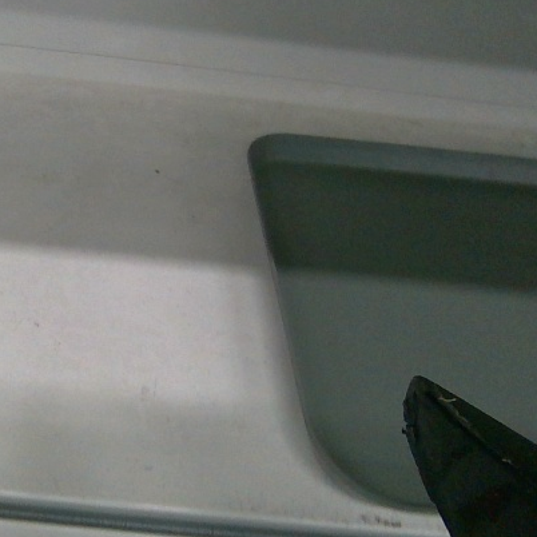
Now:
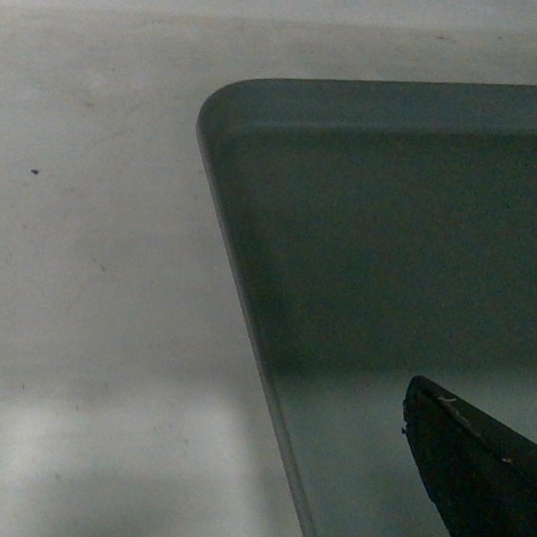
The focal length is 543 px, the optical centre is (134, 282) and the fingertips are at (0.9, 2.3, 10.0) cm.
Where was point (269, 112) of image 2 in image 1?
[289, 152]
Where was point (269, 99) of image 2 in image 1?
[289, 145]
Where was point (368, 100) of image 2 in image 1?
[350, 150]
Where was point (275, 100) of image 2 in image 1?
[293, 146]
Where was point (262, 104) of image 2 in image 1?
[285, 147]
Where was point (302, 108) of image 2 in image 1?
[311, 152]
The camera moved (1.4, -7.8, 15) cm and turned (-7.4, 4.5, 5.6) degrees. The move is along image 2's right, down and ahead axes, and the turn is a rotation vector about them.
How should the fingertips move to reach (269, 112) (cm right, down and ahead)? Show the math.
Same point in image 1: (289, 152)
Lens distortion: small
With the camera's turn undone = (289, 152) rotated by (7.4, -4.5, -5.6) degrees = (232, 65)
Disparity in y = 65 - 112 = -47 px
Pixels from centre = 65 - 282 = -217 px
Depth = (focal length * move down - pixels from centre * move ahead) / disparity = (543 * (-7.8) - (-217) * 15) / (-47) = (-4235.4 - (-3255)) / (-47) = -980.4 / (-47) = 20.9 cm
Right of the camera = (x - centre x) * depth / focal length = (269 - 134) * 20.9 / 543 = 5.2 cm
Down from the camera = (y - centre y) * depth / focal length = (112 - 282) * 20.9 / 543 = -6.5 cm
From the fingertips = (right, down, depth) - fingertips = (5.2, -6.5, 20.9) - (0.9, 2.3, 10.0) = (4.3, -8.8, 10.9) cm
Between the fingers? no
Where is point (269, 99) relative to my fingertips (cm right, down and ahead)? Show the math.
Same point in image 1: (289, 145)
Lens distortion: small
With the camera's turn undone = (289, 145) rotated by (7.4, -4.5, -5.6) degrees = (232, 58)
Disparity in y = 58 - 99 = -41 px
Pixels from centre = 58 - 282 = -224 px
Depth = (focal length * move down - pixels from centre * move ahead) / disparity = (543 * (-7.8) - (-224) * 15) / (-41) = (-4235.4 - (-3360)) / (-41) = -875.4 / (-41) = 21.4 cm
Right of the camera = (x - centre x) * depth / focal length = (269 - 134) * 21.4 / 543 = 5.3 cm
Down from the camera = (y - centre y) * depth / focal length = (99 - 282) * 21.4 / 543 = -7.2 cm
From the fingertips = (right, down, depth) - fingertips = (5.3, -7.2, 21.4) - (0.9, 2.3, 10.0) = (4.4, -9.5, 11.4) cm
Between the fingers? no
